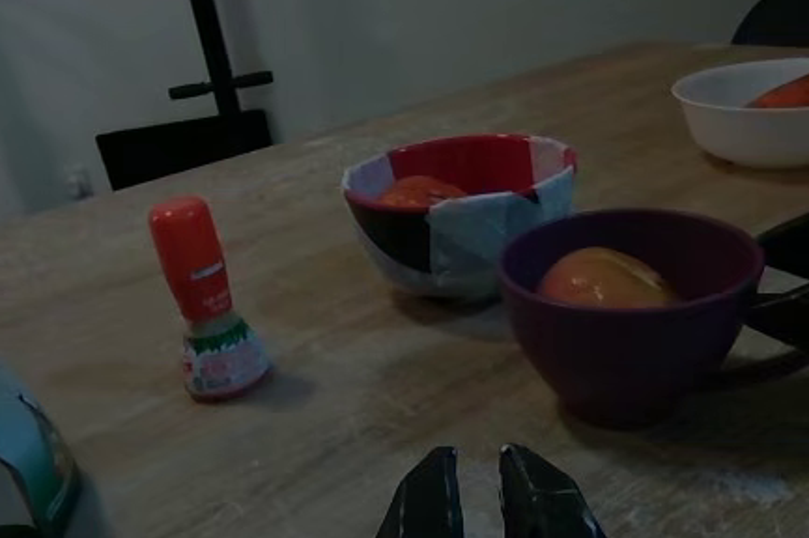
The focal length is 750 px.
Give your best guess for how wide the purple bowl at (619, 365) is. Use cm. 8.2 centimeters
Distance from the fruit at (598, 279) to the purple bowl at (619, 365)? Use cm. 4.4 centimeters
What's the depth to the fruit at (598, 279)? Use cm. 29.7 centimeters
